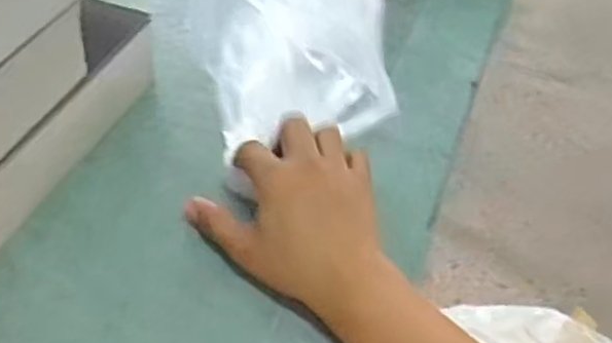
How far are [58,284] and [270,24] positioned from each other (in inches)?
8.66

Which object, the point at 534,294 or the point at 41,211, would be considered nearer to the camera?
the point at 41,211

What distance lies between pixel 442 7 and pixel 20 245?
0.423m

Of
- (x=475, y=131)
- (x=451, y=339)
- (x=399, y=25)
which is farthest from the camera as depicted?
(x=475, y=131)

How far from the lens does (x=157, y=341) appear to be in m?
0.379

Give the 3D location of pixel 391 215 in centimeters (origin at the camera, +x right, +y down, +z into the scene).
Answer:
(5.7, 2.9, 46.2)

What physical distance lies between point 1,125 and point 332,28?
0.227m

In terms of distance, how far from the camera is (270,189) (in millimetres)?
398

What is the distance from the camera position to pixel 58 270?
0.410 meters

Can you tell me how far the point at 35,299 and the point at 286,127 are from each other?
17.5cm

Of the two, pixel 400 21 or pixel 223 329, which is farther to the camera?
pixel 400 21

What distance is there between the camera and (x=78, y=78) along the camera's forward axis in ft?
1.416

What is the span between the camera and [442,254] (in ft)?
5.006

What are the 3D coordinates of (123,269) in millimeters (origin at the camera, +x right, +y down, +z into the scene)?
(-107, 58, 413)

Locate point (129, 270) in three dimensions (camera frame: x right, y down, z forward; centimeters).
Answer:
(-10.4, 5.8, 41.3)

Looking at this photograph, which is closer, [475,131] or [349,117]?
[349,117]

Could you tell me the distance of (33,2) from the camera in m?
0.374

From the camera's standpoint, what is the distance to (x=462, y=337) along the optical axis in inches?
13.79

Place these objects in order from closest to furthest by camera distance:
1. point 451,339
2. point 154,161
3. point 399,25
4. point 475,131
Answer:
point 451,339, point 154,161, point 399,25, point 475,131

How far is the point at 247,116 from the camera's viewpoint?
1.593ft

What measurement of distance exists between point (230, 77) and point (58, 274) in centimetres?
17.5

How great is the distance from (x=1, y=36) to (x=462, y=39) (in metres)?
0.384

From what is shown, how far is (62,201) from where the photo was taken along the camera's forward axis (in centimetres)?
44.8
